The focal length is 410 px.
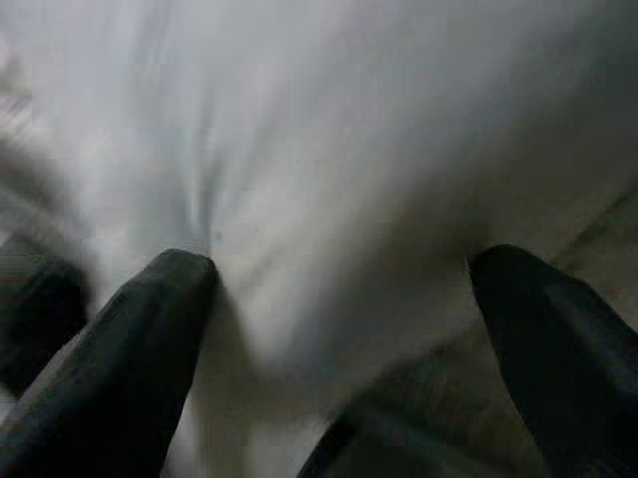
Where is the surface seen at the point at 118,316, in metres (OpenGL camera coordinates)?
(-0.031, -0.013, -0.064)

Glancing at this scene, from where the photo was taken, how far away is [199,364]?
0.296ft

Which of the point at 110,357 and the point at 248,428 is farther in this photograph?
the point at 248,428

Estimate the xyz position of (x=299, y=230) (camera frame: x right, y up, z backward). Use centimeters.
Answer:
(-0.4, 0.1, -7.6)

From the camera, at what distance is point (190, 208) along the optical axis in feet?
0.305

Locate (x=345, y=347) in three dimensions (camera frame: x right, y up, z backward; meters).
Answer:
(0.006, -0.024, -0.085)

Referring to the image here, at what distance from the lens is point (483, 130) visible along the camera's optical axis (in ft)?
0.224

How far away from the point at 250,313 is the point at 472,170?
5.0 centimetres

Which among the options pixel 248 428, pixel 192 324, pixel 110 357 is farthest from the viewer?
pixel 248 428

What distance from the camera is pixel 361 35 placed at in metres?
0.066

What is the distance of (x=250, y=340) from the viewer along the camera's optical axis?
8.4 cm

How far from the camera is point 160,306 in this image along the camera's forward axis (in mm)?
68

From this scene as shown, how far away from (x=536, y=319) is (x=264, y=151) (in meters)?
0.058

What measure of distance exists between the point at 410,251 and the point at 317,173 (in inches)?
0.88

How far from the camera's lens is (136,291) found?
6.9cm

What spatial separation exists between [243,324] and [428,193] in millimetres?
45

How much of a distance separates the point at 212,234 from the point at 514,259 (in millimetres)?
64

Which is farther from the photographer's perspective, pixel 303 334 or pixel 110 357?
pixel 303 334

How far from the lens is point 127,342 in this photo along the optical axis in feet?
0.198

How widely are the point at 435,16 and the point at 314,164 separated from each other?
30 millimetres

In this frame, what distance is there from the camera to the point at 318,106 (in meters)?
0.069

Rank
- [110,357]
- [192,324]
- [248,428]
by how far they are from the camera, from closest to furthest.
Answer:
[110,357] < [192,324] < [248,428]

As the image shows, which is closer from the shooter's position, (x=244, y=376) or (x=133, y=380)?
(x=133, y=380)
